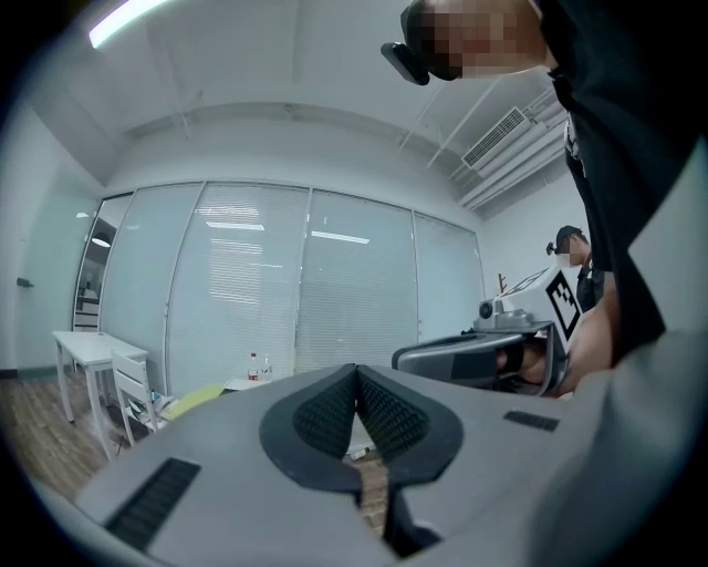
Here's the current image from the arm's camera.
Is the spot at pixel (247, 281) at less than 0.8 m from the camera? Yes or no? Answer: No.
So how far away from us is the spot at pixel (345, 310) in this picture in m? No need to be exact. Tell me briefly. Answer: 1.4 m, roughly.
So how far away from us is the spot at pixel (233, 255) in this picture in m? No need to be exact. Tell me briefly. Answer: It's 1.2 m away.
